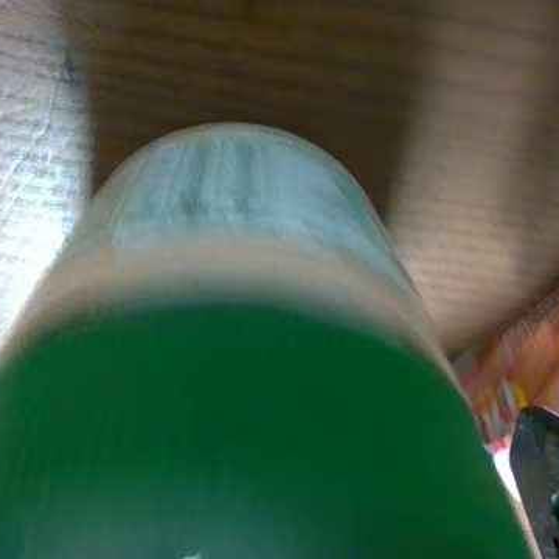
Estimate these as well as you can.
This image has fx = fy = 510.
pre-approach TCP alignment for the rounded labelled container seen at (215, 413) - left 0.2 cm, up 3.8 cm
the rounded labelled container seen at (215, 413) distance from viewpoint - 5.0 cm
